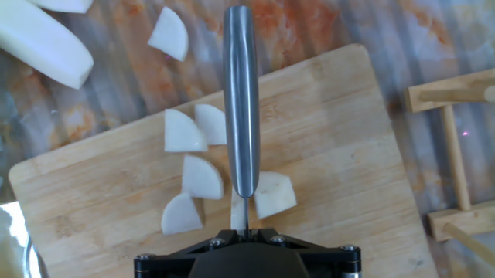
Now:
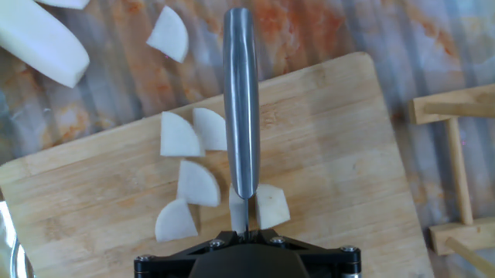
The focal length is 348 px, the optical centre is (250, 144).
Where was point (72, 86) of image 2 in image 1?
[77, 87]
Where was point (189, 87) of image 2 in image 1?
[190, 85]
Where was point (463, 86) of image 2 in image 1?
[457, 73]
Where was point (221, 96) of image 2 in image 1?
[221, 92]
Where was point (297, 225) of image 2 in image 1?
[298, 215]
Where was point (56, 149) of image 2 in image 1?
[64, 149]
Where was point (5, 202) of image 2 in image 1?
[17, 202]
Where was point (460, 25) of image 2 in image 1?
[452, 14]
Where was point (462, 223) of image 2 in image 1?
[460, 209]
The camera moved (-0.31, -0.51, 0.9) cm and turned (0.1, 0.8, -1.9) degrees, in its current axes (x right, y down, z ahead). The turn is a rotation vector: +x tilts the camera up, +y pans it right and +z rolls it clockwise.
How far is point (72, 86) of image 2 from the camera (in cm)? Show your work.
Match in image 1: (77, 87)
Lens distortion: small
Without the rotation = (77, 87) rotated by (-0.1, -0.8, 1.9) degrees = (73, 81)
Disparity in y = 81 − 86 = -5 px, too small to triangulate
Depth ≈ 30.0 cm
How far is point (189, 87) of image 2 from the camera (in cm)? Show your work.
Match in image 1: (190, 85)
Lens distortion: small
Without the rotation = (190, 85) rotated by (-0.1, -0.8, 1.9) degrees = (187, 83)
Disparity in y = 83 − 87 = -4 px, too small to triangulate
Depth ≈ 30.8 cm
